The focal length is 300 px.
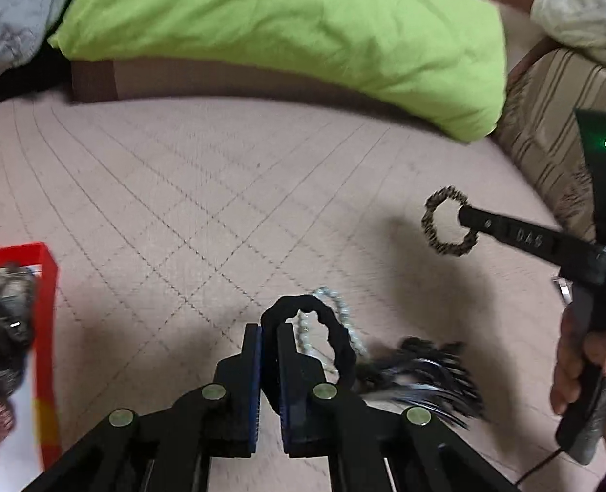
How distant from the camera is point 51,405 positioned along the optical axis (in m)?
0.109

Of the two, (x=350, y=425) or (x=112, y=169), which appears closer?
(x=350, y=425)

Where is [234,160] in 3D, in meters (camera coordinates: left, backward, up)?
(0.069, -0.294, 0.089)

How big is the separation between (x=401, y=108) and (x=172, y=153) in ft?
1.255

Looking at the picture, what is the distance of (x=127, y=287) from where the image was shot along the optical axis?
0.602ft

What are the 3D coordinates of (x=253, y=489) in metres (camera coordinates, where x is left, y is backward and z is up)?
(0.024, -0.126, -0.136)

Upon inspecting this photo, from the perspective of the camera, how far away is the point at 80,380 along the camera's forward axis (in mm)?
134

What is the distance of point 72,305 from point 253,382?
16.6cm

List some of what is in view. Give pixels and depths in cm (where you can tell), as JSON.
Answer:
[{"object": "red-edged tray", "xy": [45, 319], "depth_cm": 13.2}, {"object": "black hair tie", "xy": [335, 344]}, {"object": "pink quilted mattress", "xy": [174, 192], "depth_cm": 24.9}, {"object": "pale bead bracelet", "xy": [341, 310]}, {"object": "lime green blanket", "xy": [282, 11], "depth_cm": 27.8}]

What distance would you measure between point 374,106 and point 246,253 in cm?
37.0

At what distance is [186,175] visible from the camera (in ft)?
0.871

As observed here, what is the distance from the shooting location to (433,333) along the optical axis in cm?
22.2

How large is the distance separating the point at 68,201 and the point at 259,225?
185mm

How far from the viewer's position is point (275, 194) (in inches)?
10.81

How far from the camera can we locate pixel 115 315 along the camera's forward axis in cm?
16.9

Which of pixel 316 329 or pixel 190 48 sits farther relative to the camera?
pixel 190 48

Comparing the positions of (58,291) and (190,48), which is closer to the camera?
(58,291)

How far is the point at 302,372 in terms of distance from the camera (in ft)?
0.284
